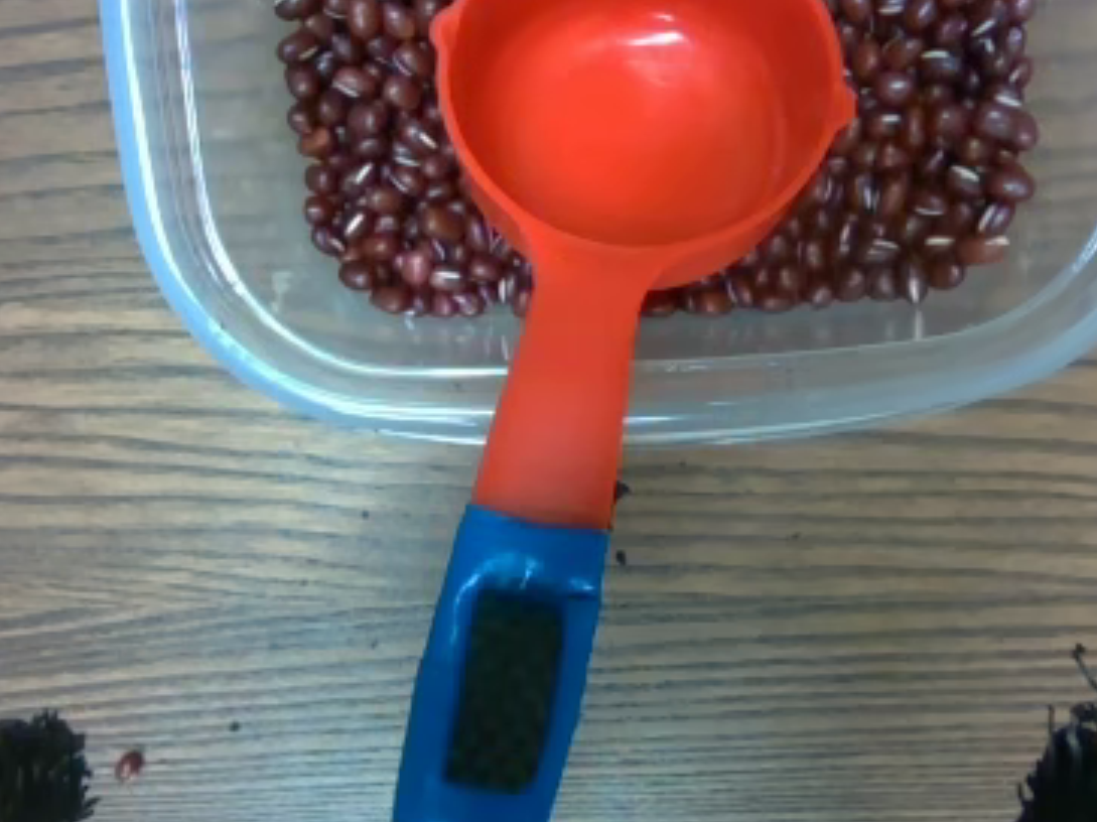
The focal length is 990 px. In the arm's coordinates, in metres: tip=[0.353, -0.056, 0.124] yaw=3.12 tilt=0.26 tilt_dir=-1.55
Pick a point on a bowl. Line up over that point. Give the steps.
Bowl: at (744, 376)
Where the gripper would land: (564, 615)
Error right in the image ≈ 0.027 m
Error up in the image ≈ 0.031 m
Image right, in the arm's axes = (cos(yaw), sin(yaw)) = (cos(3.12), sin(3.12)) = (-1.000, 0.022)
Image up, in the arm's axes = (-sin(yaw), cos(yaw)) = (-0.022, -1.000)
Move = error right * image right + error up * image up = 0.027 * (-1.000, 0.022) + 0.031 * (-0.022, -1.000) = (-0.028, -0.030) m
New position = tip + move = (0.353, -0.056) + (-0.028, -0.030) = (0.325, -0.086) m
Distance to move = sqrt((-0.028)^2 + (-0.030)^2) = 0.041 m
Lined up before moving (within 0.02 m)? 0.041 >= 0.02, so no
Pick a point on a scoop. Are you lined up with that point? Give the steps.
Scoop: at (645, 98)
Where the gripper would land: (564, 615)
Error right in the image ≈ 0.012 m
Error up in the image ≈ 0.076 m
Image right, in the arm's axes = (cos(yaw), sin(yaw)) = (cos(3.12), sin(3.12)) = (-1.000, 0.022)
Image up, in the arm's axes = (-sin(yaw), cos(yaw)) = (-0.022, -1.000)
Move = error right * image right + error up * image up = 0.012 * (-1.000, 0.022) + 0.076 * (-0.022, -1.000) = (-0.014, -0.076) m
New position = tip + move = (0.353, -0.056) + (-0.014, -0.076) = (0.339, -0.132) m
Distance to move = sqrt((-0.014)^2 + (-0.076)^2) = 0.077 m
Lined up (within 0.02 m)? 0.077 >= 0.02, so no
